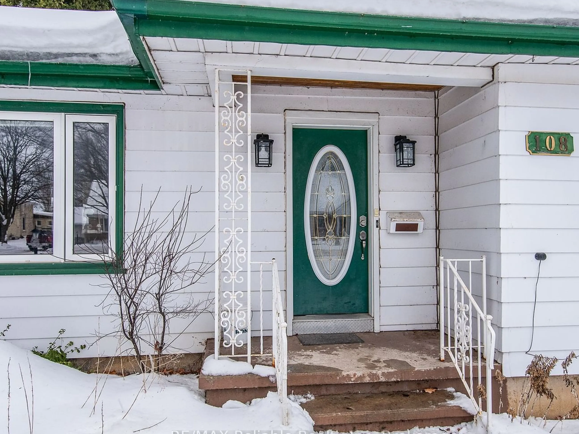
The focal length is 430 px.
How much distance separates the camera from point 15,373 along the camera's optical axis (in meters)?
3.17

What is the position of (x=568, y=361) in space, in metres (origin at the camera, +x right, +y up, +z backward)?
(2.06, -1.06, -3.05)

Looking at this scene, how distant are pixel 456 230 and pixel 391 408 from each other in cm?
185

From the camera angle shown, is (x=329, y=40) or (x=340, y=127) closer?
(x=329, y=40)

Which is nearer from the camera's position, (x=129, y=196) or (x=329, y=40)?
(x=329, y=40)

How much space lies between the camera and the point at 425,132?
4494mm

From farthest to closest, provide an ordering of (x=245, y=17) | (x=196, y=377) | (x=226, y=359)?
(x=196, y=377), (x=226, y=359), (x=245, y=17)

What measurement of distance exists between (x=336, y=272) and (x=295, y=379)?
1572mm

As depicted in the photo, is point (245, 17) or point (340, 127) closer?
point (245, 17)

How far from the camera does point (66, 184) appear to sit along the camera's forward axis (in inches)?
161

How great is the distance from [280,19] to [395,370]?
2596 mm

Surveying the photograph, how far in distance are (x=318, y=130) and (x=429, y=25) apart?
1.80 metres

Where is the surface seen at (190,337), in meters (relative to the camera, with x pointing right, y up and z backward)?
(-0.93, -1.15, -4.14)

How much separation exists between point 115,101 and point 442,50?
292 cm

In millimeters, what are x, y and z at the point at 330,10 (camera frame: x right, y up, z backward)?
(269, 1336, -2803)

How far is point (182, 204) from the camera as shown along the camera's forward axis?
4.20 meters

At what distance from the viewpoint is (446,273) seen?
4.18 m

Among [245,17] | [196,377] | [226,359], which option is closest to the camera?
[245,17]

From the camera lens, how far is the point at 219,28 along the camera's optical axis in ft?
9.33

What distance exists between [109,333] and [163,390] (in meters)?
1.04

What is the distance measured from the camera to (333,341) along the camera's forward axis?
4043 mm

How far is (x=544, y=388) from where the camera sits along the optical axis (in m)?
2.88

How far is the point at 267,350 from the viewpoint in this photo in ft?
12.5
